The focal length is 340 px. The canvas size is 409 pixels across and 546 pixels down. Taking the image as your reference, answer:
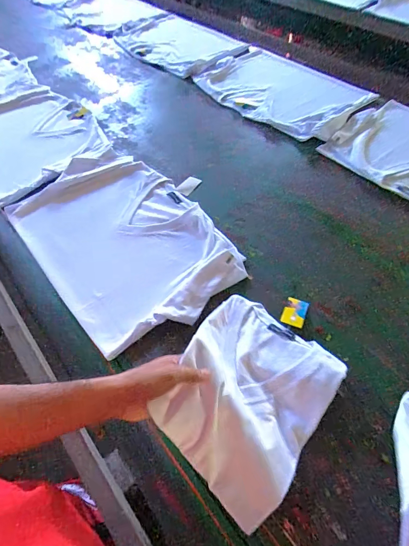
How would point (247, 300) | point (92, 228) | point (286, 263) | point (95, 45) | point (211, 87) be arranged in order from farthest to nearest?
point (95, 45), point (211, 87), point (92, 228), point (286, 263), point (247, 300)

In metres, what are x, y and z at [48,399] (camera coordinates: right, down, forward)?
(-0.193, 0.157, 0.425)

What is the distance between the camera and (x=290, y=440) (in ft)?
1.695

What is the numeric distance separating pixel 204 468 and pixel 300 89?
3.563ft

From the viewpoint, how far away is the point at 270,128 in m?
0.985

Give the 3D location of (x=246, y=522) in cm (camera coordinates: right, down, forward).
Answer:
(5.7, 33.8, 46.4)

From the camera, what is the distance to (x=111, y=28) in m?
1.499

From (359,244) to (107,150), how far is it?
2.296 feet

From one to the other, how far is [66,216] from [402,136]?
892 mm

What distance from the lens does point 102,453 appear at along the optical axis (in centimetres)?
51.9

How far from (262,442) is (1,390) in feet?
1.147

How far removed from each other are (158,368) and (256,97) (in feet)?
3.129

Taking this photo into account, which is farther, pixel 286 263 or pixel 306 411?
pixel 286 263

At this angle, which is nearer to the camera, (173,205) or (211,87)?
(173,205)

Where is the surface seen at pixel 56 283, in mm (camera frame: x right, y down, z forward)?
(-318, 22, 737)

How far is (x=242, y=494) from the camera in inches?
18.69

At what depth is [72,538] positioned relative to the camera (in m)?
0.371

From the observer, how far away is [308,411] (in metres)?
0.524

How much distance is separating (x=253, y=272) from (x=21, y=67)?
4.112 ft

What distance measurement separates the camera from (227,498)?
47.7cm

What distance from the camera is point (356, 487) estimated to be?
482 millimetres

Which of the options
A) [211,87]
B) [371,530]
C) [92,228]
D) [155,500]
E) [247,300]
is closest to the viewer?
[371,530]

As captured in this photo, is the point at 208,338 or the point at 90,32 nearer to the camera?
the point at 208,338
